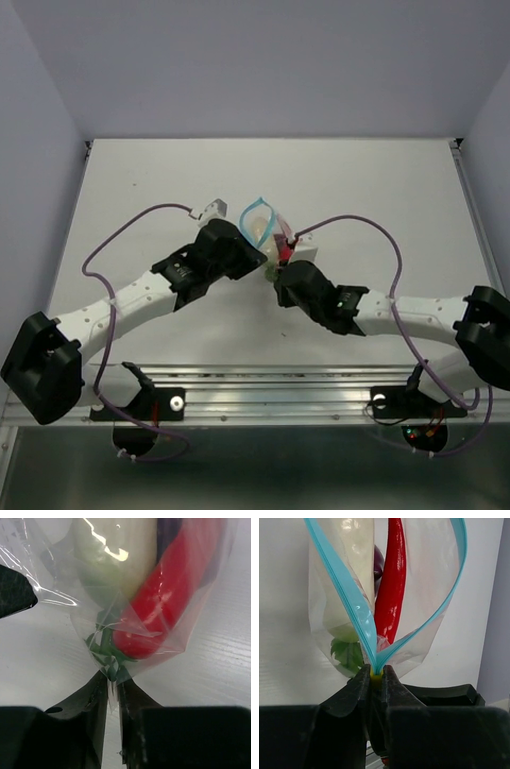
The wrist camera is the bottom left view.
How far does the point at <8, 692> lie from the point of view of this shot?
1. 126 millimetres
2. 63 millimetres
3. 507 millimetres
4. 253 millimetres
4. 253 millimetres
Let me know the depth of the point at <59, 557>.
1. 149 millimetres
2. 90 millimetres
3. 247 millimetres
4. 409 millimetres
3. 247 millimetres
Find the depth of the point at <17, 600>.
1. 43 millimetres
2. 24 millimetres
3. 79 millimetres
3. 79 millimetres
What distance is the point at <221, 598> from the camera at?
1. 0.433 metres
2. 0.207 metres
2. 0.207 metres
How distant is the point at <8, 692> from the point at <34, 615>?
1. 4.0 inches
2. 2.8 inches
1. 4.0 inches
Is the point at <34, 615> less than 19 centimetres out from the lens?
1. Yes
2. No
2. No
